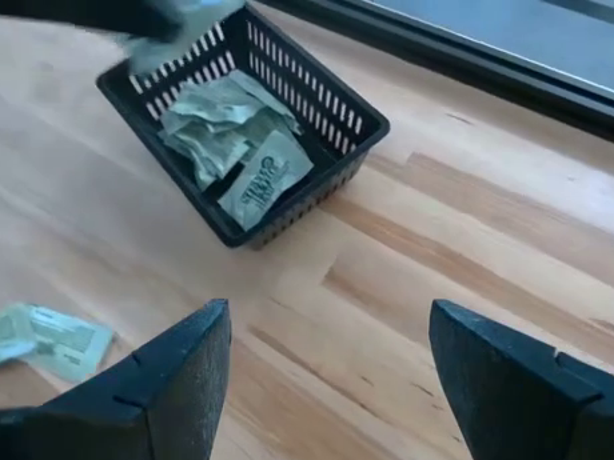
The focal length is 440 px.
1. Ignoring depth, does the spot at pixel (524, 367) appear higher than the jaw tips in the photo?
no
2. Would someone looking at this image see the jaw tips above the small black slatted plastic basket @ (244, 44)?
no
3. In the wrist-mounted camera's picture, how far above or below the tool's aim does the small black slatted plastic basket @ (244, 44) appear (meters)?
up 0.078
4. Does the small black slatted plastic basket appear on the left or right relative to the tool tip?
left
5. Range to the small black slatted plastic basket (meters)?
0.313
